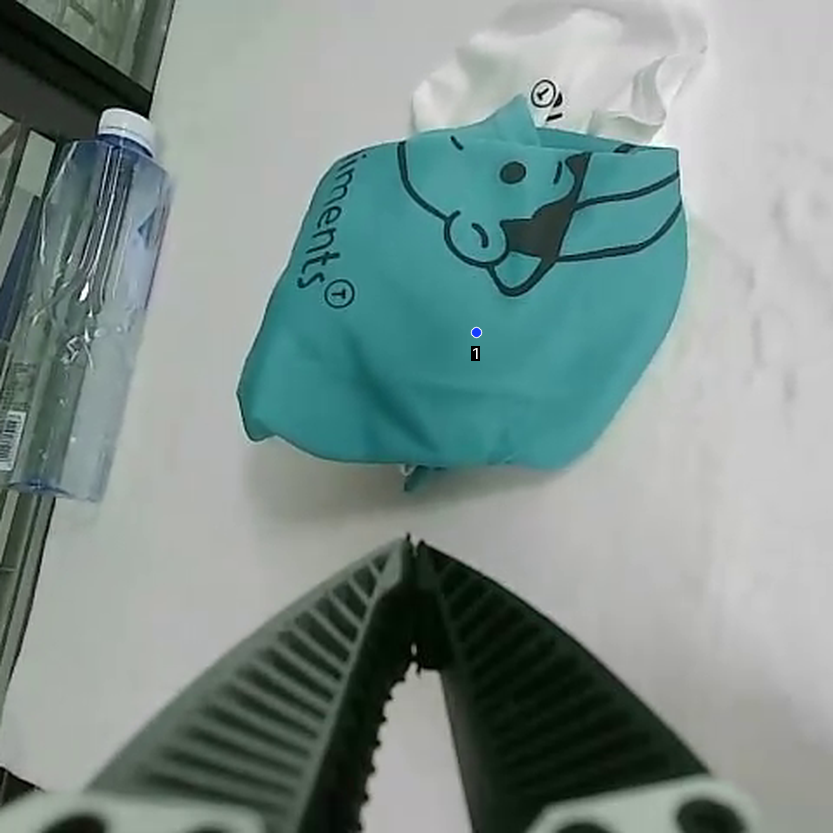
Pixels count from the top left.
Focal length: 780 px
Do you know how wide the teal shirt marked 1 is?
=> About 15.4 centimeters.
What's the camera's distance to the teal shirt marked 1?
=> About 29.5 centimeters.
